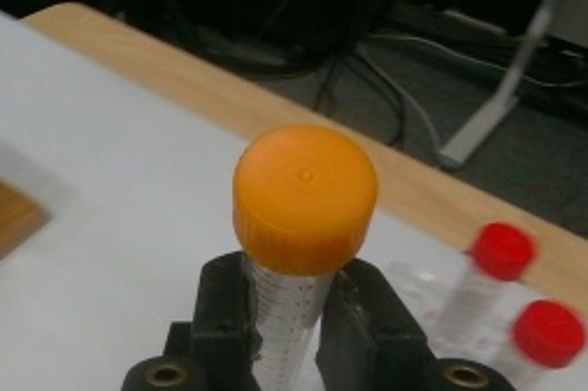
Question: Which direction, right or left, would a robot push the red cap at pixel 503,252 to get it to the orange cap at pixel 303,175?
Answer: left

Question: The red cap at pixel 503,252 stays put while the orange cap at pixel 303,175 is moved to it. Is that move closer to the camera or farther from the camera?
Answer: farther

